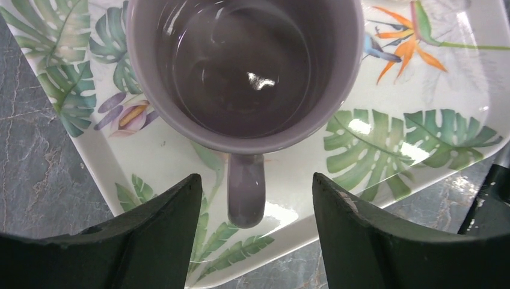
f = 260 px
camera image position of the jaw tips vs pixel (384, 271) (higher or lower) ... Higher.
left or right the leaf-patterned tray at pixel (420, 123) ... Right.
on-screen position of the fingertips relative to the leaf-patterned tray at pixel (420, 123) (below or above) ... Below.
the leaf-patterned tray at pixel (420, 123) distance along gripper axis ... 6cm.
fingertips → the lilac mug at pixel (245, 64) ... 8cm.
